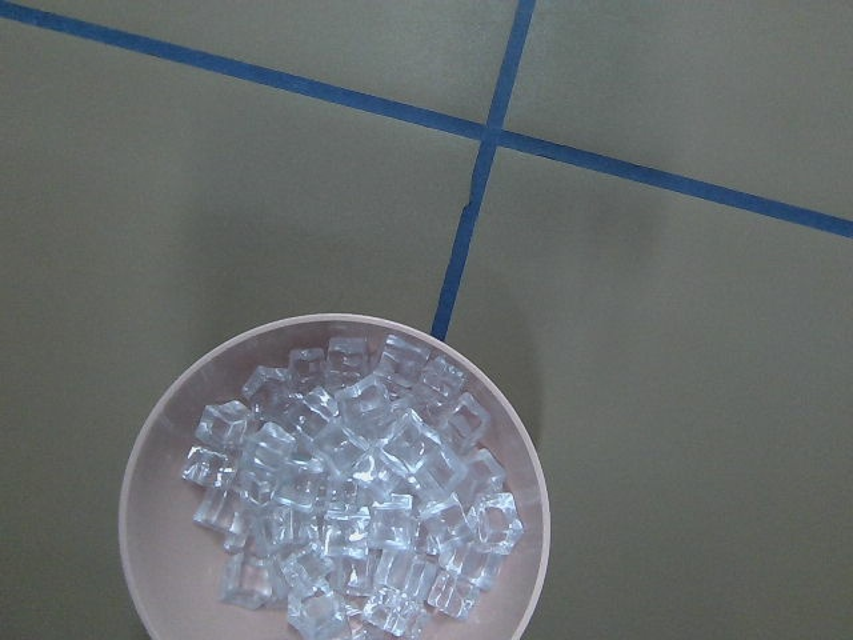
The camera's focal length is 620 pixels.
Need depth of the ice at (208, 467) from the camera. Round it. Reply in plain English.

34cm from the camera.

The pink bowl at (173, 559) to the ice at (208, 467), how far? Round it. Reply in plain English.

5cm

